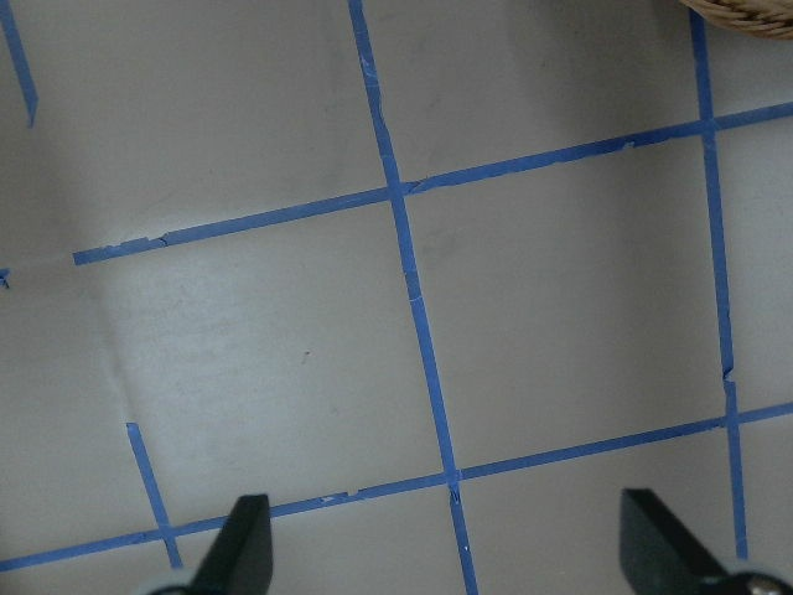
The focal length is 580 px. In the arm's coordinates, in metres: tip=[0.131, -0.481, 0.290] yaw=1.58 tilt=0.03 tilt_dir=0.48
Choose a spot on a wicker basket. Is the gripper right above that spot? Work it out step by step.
Wicker basket: at (766, 19)
Spot straight below the gripper: (409, 318)
Offset right in the image ≈ 0.214 m
Offset up in the image ≈ 0.191 m
Image right, in the arm's axes = (cos(yaw), sin(yaw)) = (cos(1.58), sin(1.58)) = (-0.009, 1.000)
Image up, in the arm's axes = (-sin(yaw), cos(yaw)) = (-1.000, -0.009)
Move = offset right × image right + offset up × image up = 0.214 × (-0.009, 1.000) + 0.191 × (-1.000, -0.009) = (-0.193, 0.212) m
New position = tip + move = (0.131, -0.481) + (-0.193, 0.212) = (-0.062, -0.269) m
Length of the move = √((-0.193)² + 0.212²) = 0.287 m
Lined up (within 0.02 m)? 0.287 ≥ 0.02, so no
